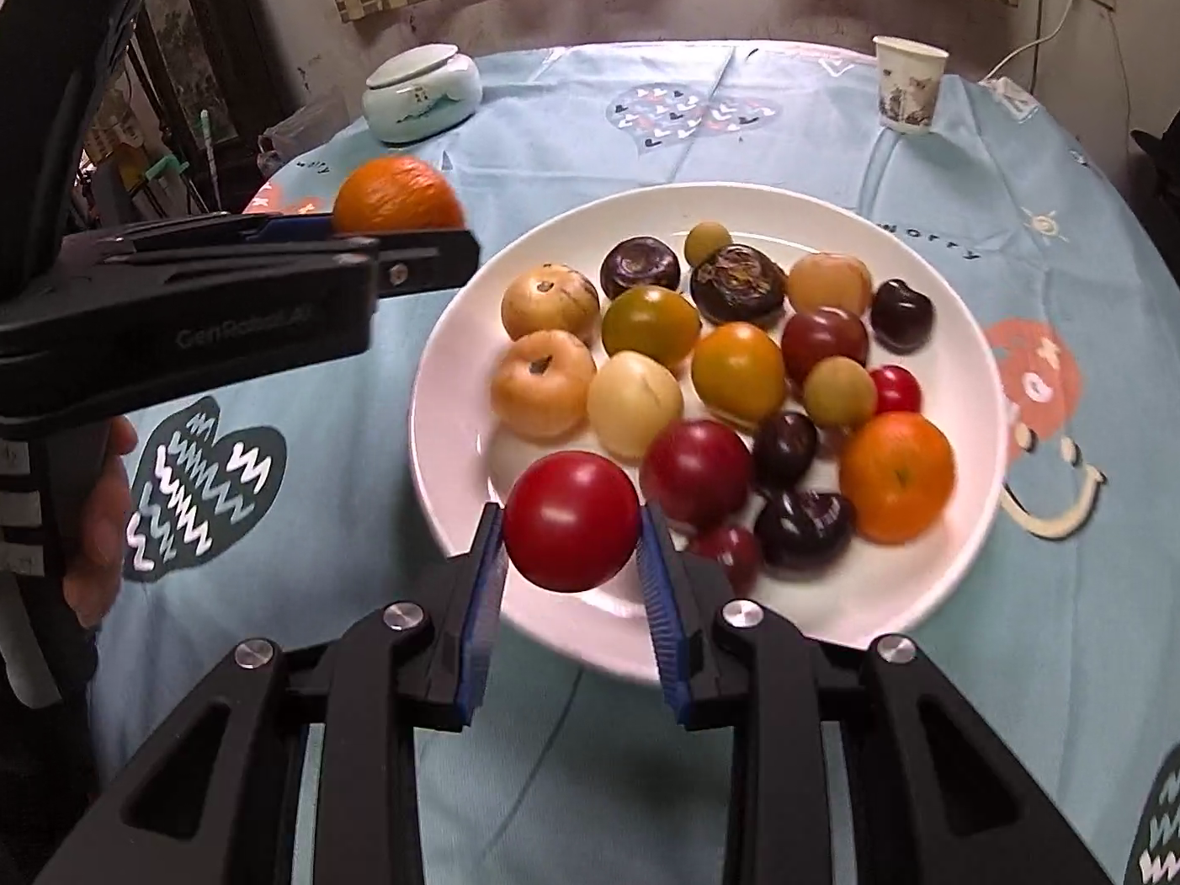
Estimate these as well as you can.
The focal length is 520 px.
[INFO] the red fruit near [574, 514] width (real): 3.0 cm
[INFO] 3D distance between the plate near [466, 461] and the red fruit near [574, 514]: 11.7 cm
[INFO] larger camera distance the cloth near [555, 818] or the red fruit near [574, 514]: The cloth
